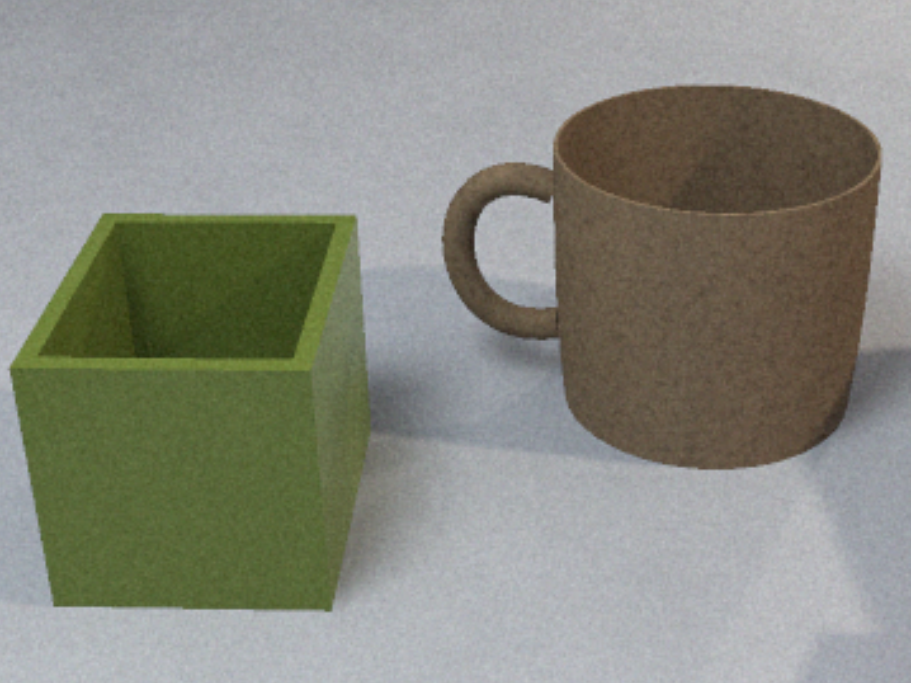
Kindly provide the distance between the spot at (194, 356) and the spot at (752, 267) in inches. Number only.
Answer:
6.5
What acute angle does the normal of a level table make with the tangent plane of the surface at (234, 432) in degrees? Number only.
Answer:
0
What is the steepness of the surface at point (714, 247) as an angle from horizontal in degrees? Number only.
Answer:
90
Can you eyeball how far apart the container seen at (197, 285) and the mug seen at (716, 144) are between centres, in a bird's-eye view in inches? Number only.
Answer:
6.1
